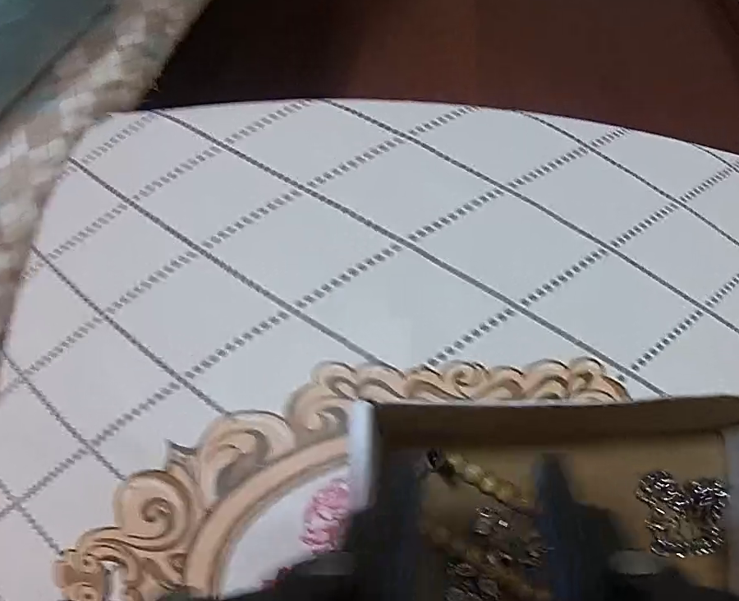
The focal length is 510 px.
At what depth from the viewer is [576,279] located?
0.762 feet

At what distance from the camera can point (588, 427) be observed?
17.2 centimetres

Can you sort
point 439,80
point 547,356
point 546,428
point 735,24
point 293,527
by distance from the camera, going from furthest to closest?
point 735,24 > point 439,80 > point 547,356 > point 293,527 > point 546,428

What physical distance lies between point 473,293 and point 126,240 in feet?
0.619

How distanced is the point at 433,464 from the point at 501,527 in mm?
39

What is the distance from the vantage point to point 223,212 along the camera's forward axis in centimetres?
25.7

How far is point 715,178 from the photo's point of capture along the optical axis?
25.4 cm

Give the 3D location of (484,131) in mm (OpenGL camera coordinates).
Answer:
(62, 97, -269)

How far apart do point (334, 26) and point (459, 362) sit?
95.5cm

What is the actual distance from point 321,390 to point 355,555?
140mm

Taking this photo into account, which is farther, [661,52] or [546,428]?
[661,52]

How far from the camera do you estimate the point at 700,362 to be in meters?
0.212

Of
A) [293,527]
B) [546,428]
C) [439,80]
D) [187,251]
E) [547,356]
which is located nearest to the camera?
[546,428]

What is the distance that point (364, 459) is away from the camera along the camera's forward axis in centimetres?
14.0

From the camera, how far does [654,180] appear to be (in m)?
0.254

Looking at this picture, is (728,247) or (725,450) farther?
(728,247)

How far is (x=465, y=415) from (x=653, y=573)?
3.57 inches

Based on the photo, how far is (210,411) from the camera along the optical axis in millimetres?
218

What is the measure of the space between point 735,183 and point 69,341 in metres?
0.403

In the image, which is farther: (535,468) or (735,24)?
(735,24)

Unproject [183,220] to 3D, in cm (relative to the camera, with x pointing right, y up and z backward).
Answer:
(-10.1, 4.3, -25.7)

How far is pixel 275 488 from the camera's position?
204 millimetres

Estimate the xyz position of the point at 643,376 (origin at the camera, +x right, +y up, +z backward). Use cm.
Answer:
(12.9, -3.6, -21.2)
